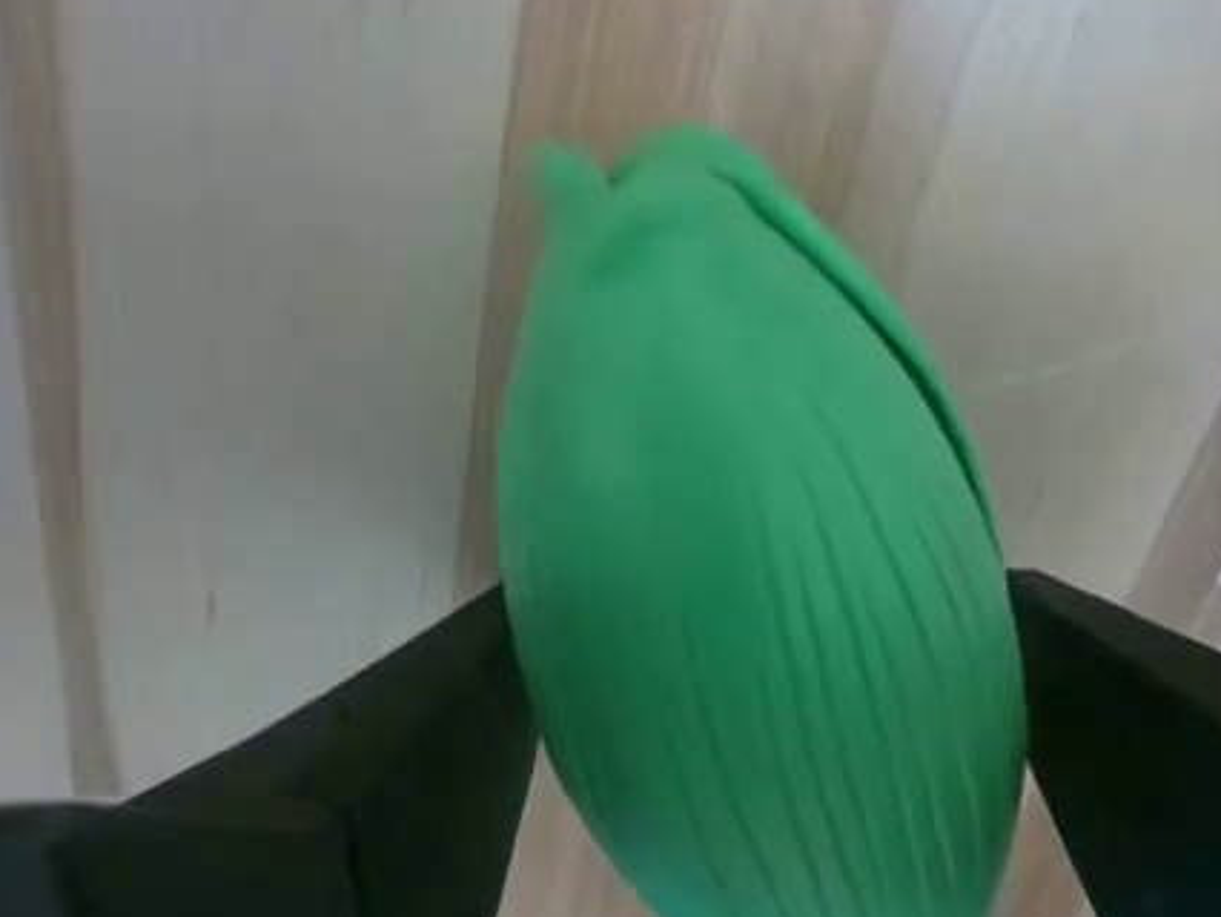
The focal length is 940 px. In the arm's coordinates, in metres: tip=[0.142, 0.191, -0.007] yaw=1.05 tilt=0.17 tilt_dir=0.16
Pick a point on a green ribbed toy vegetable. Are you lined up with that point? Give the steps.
Green ribbed toy vegetable: at (755, 557)
Spot straight below the gripper: (775, 607)
Offset right in the picture ≈ -0.008 m
Offset up in the picture ≈ 0.026 m
Picture right, in the arm's axes = (cos(yaw), sin(yaw)) = (cos(1.05), sin(1.05)) = (0.498, 0.867)
Picture up, in the arm's axes = (-sin(yaw), cos(yaw)) = (-0.867, 0.498)
Move = offset right × picture right + offset up × picture up = -0.008 × (0.498, 0.867) + 0.026 × (-0.867, 0.498) = (-0.027, 0.006) m
Goal = tip + move = (0.142, 0.191) + (-0.027, 0.006) = (0.115, 0.197) m
Length of the move = √((-0.027)² + 0.006²) = 0.028 m
Lined up (within 0.02 m)? 0.028 ≥ 0.02, so no
